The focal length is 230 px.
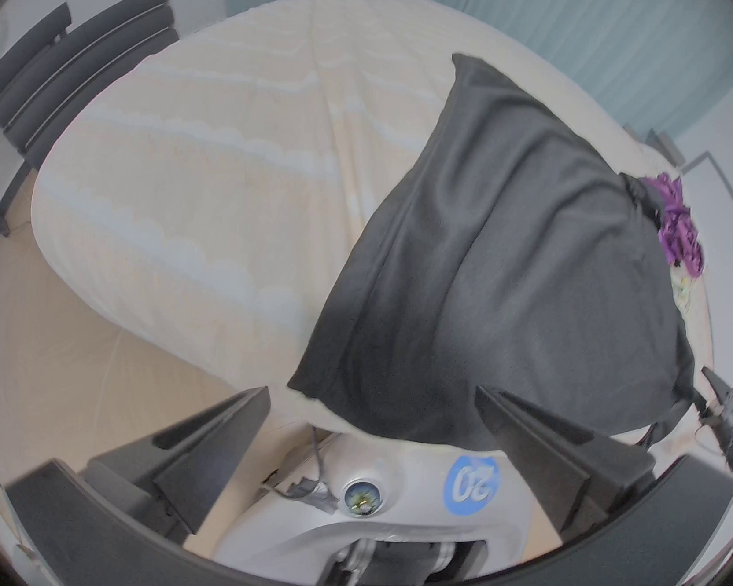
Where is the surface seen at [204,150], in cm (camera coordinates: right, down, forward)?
(-9.9, -8.5, 10.5)

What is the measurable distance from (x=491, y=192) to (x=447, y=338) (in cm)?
10.0

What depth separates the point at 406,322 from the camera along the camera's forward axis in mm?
102

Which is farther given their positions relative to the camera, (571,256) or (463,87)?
(463,87)

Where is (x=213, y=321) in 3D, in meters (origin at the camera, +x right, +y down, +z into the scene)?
(-0.071, 0.014, 0.094)

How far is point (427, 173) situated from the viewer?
0.119 m

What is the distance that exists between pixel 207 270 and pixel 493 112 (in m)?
0.265

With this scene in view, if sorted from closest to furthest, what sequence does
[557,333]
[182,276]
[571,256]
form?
[182,276]
[557,333]
[571,256]

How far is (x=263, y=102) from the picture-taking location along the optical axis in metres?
0.125

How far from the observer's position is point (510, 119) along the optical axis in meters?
0.171

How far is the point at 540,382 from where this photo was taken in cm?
11.0

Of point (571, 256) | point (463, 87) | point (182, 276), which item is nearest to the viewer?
point (182, 276)

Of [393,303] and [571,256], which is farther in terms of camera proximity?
[571,256]

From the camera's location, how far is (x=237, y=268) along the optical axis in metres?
0.096

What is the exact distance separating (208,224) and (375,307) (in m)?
0.092

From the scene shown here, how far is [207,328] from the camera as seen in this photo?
0.308ft

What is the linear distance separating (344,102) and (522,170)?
153 mm

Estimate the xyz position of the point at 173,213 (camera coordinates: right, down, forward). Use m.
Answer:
(-0.102, -0.040, 0.094)

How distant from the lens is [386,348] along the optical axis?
99 mm

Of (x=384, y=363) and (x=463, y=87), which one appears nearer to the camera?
(x=384, y=363)

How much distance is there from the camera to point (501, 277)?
0.116 m

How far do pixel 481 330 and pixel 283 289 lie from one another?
9.7 cm

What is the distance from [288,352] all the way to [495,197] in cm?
15.2
